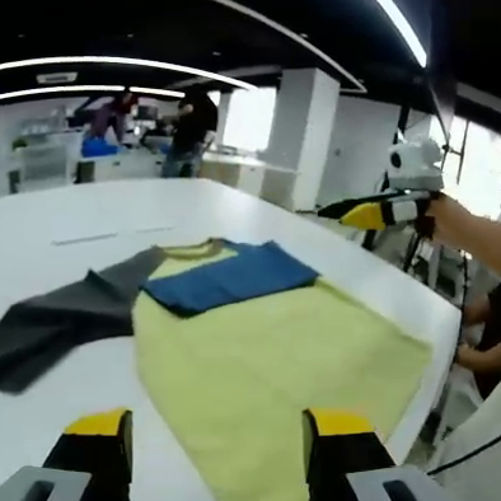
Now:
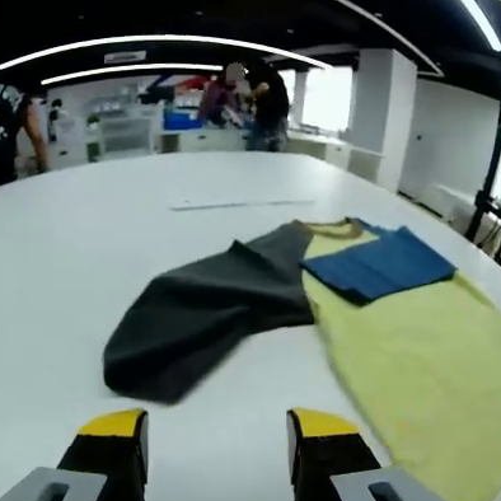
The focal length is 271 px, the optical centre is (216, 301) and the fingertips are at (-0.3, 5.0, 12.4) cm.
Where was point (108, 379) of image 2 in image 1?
out of view
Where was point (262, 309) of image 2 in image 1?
[90, 325]
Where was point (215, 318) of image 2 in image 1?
[48, 332]
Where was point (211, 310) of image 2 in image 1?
[46, 328]
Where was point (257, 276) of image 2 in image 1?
[97, 298]
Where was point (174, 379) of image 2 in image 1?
[20, 377]
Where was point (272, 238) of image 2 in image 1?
[126, 264]
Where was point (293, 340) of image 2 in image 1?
[114, 349]
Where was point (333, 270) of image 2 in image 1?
[170, 288]
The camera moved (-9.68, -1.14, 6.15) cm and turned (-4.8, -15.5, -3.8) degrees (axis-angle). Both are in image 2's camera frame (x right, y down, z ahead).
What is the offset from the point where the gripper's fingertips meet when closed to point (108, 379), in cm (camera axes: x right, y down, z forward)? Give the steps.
Same point in image 1: out of view, so can't triangulate
Depth by eye ≈ 16.6 cm
Right of the camera ≈ -7.2 cm
Down from the camera ≈ 5.3 cm
From the fingertips = (right, down, depth) - fingertips = (-7.2, 5.3, 16.6) - (-0.3, 5.0, 12.4) = (-6.9, 0.3, 4.2) cm
Between the fingers? no
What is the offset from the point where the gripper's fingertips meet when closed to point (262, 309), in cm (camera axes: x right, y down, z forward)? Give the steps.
Same point in image 1: (90, 325)
Lens distortion: too large to triangulate
Depth by eye ≈ 22.5 cm
Right of the camera = (x - centre x) * depth / focal length = (262 - 216) * 22.5 / 271 = 3.8 cm
Down from the camera = (y - centre y) * depth / focal length = (309 - 301) * 22.5 / 271 = 0.7 cm
From the fingertips = (right, down, depth) - fingertips = (3.8, 0.7, 22.5) - (-0.3, 5.0, 12.4) = (4.1, -4.3, 10.1) cm
Between the fingers? no
